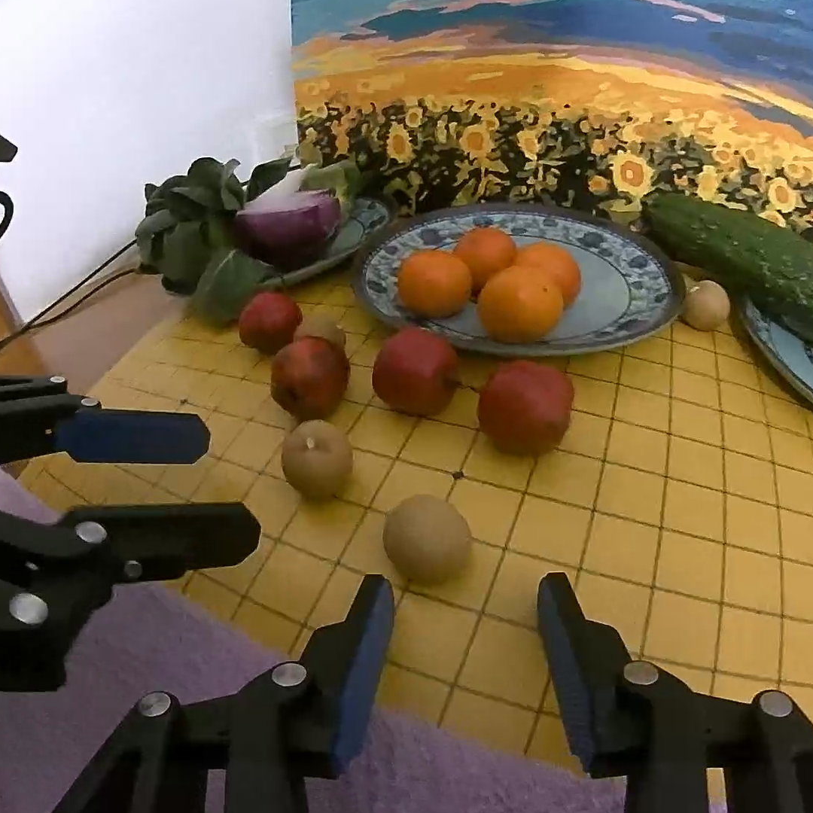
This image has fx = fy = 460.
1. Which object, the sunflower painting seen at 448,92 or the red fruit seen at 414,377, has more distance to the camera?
The sunflower painting, I'd say.
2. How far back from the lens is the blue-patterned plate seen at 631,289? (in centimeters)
Roughly 22.6 cm from the viewpoint.
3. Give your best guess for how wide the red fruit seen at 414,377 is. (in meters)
That'd be about 0.031 m.
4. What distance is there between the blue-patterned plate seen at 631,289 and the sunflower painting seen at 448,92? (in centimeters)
Looks like 19.8 cm.
